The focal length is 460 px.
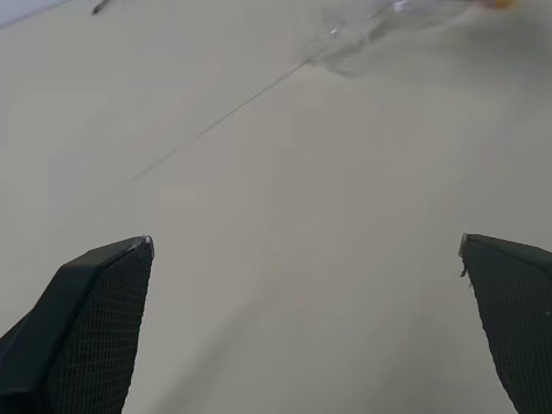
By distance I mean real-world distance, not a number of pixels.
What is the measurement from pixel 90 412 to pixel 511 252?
7.5 centimetres

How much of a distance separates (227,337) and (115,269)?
120 millimetres

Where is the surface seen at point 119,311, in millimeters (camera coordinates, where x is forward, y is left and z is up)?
(82, 27, -18)

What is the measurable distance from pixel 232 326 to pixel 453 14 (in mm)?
314

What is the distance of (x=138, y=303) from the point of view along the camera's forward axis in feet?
0.305

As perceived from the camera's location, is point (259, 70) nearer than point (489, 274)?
No

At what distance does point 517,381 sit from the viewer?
81 millimetres

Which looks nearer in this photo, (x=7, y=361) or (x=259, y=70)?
(x=7, y=361)

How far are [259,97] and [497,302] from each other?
276 millimetres

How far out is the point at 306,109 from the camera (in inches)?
12.58

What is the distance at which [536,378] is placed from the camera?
76 millimetres

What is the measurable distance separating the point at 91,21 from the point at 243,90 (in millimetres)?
277

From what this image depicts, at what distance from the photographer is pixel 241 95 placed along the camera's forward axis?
34.8 cm

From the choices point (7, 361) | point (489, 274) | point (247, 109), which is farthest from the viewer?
point (247, 109)

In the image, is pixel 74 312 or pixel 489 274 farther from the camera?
pixel 489 274

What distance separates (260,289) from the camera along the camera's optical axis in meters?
0.210

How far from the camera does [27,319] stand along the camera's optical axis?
0.066 m

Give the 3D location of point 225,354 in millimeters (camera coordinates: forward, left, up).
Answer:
(184, 20, -58)

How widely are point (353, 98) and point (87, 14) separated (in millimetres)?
384

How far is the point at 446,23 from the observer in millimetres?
369

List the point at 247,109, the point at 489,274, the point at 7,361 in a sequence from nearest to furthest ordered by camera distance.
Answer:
the point at 7,361, the point at 489,274, the point at 247,109

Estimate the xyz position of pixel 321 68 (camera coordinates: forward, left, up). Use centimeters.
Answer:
(35.7, -3.5, 10.7)

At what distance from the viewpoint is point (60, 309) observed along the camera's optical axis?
6.7 centimetres
